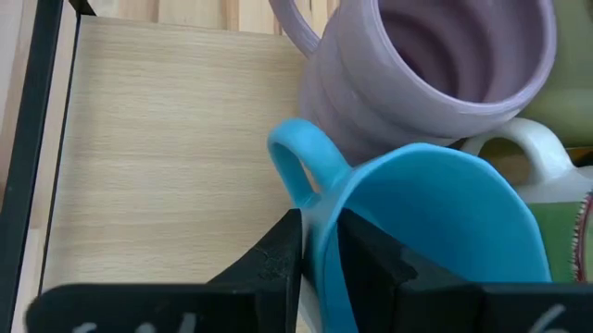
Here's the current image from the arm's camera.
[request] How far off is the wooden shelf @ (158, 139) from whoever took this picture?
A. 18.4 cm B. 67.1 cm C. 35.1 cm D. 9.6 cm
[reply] A. 18.4 cm
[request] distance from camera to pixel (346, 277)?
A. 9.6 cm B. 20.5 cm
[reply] A. 9.6 cm
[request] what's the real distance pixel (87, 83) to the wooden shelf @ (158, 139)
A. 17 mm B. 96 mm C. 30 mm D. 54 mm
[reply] D. 54 mm
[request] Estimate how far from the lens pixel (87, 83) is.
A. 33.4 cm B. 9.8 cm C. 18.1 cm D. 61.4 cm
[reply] C. 18.1 cm
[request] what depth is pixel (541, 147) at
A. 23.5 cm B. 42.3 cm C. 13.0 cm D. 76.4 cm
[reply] C. 13.0 cm
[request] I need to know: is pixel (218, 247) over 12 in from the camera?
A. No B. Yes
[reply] A. No
